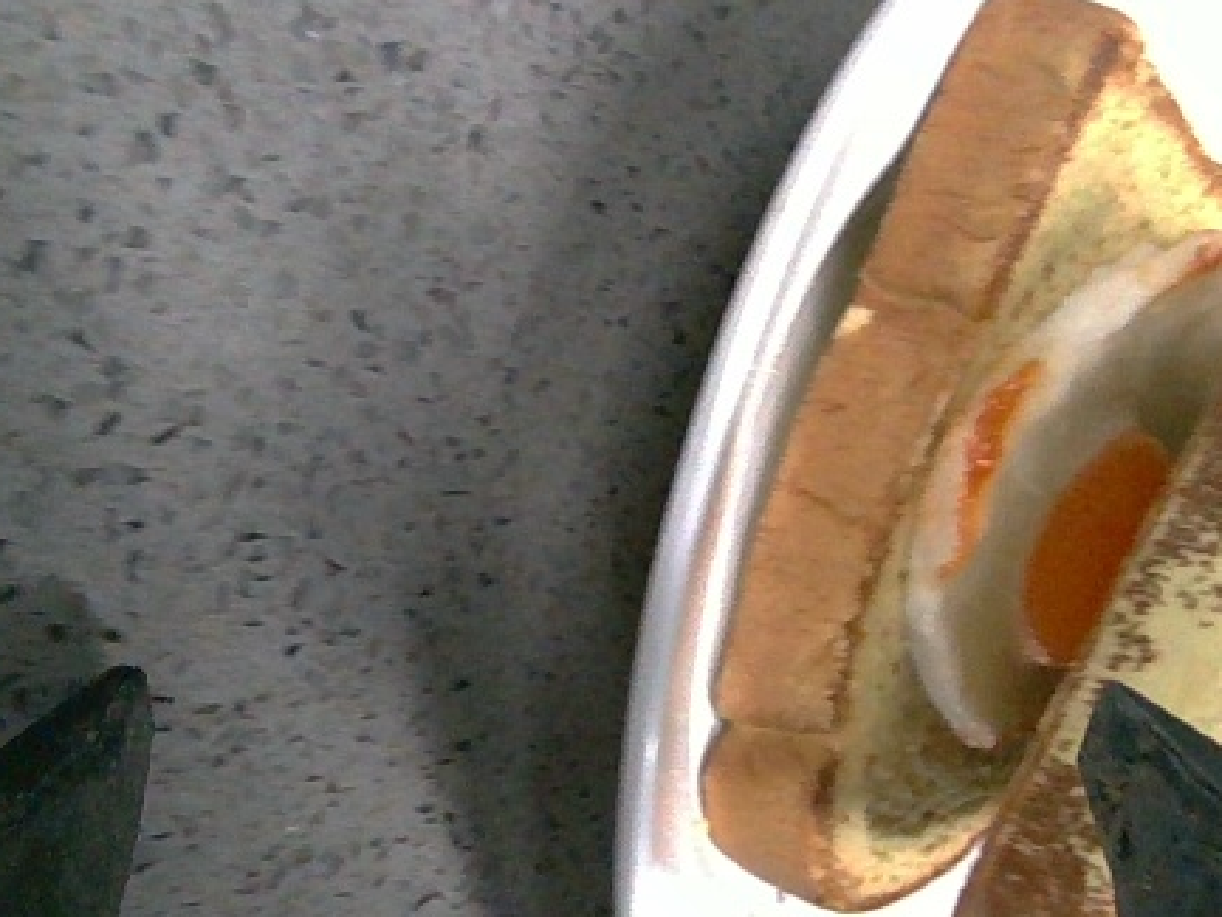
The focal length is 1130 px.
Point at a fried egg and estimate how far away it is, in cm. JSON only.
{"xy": [1071, 537], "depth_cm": 15.5}
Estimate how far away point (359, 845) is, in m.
0.13
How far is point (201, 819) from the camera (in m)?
0.12
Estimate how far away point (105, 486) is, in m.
0.10
